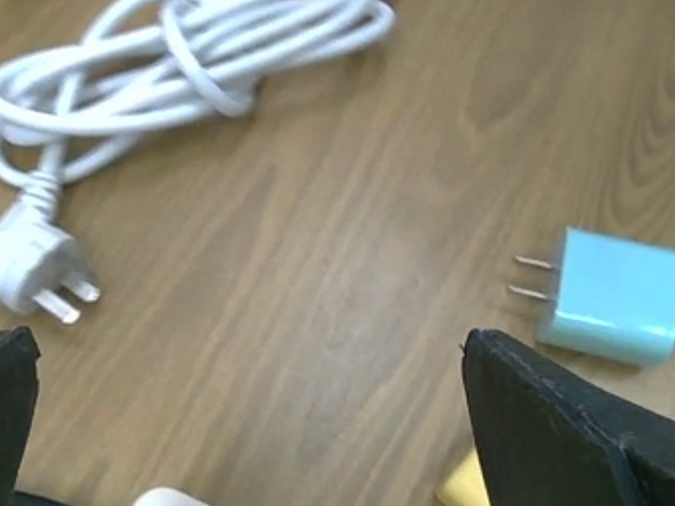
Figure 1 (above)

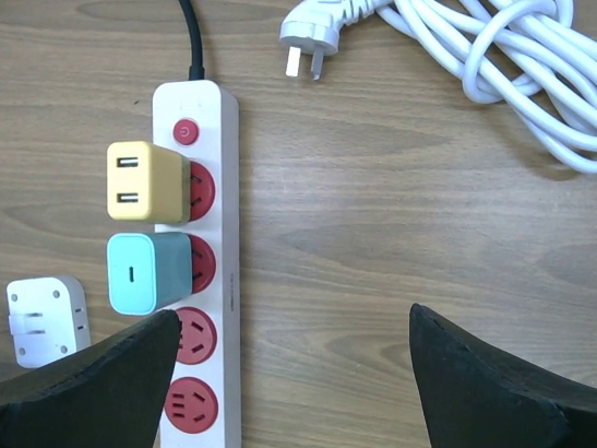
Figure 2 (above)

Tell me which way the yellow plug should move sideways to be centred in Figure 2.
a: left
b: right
b: right
